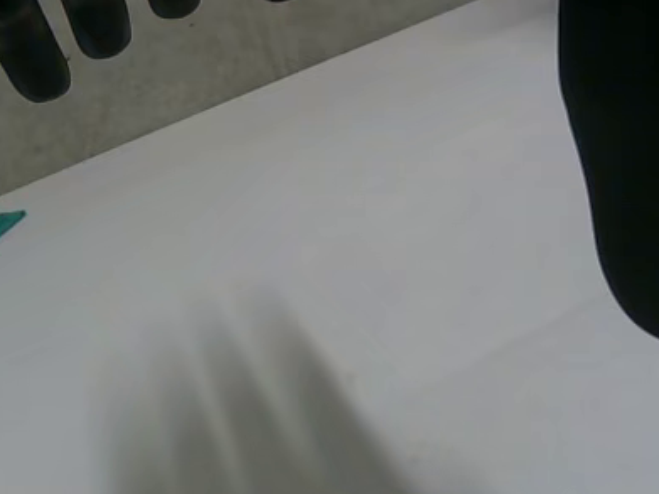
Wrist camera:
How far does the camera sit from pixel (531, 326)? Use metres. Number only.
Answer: 0.250
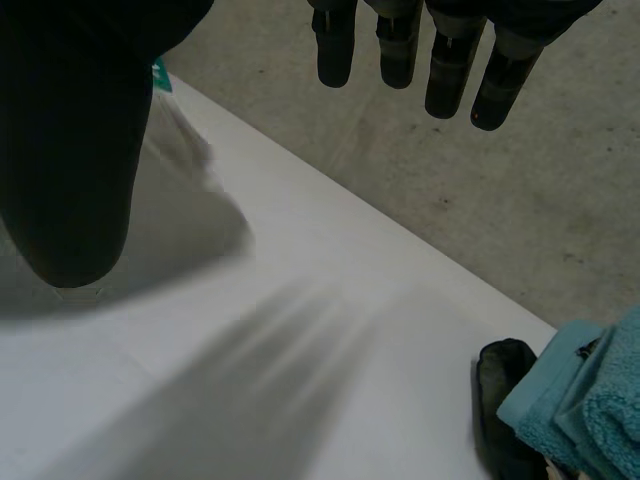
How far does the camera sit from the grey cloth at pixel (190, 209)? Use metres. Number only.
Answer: 0.392
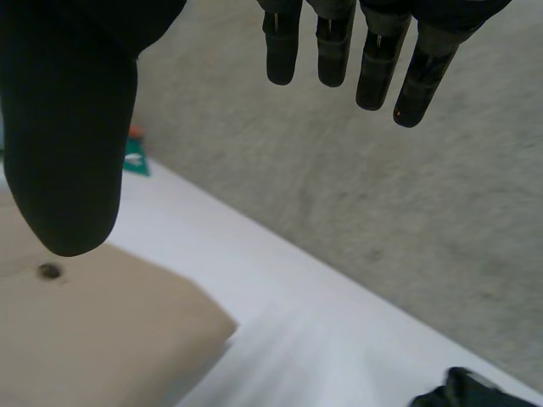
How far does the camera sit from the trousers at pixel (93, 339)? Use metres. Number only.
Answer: 0.302
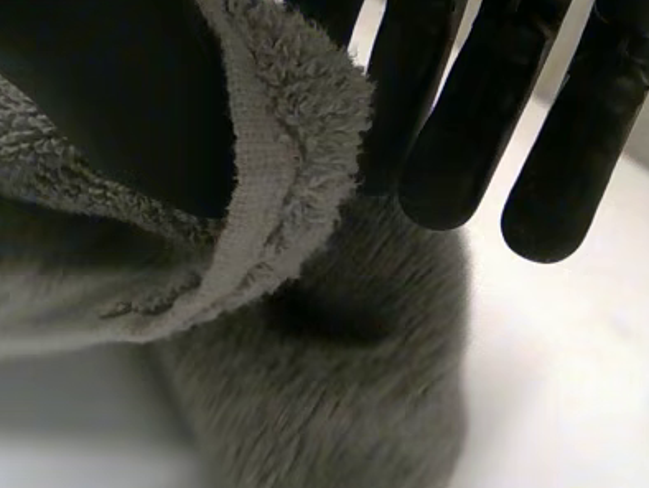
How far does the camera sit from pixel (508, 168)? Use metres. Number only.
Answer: 0.426
